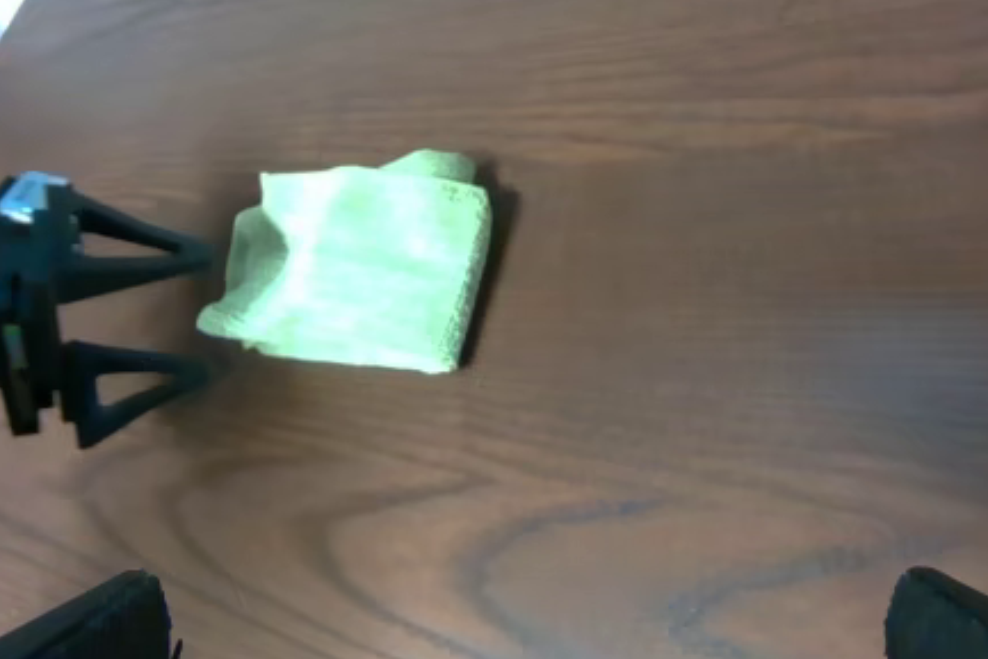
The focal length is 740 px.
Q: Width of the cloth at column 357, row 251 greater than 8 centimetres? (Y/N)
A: Y
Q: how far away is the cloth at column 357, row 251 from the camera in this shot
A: ~40.7 centimetres
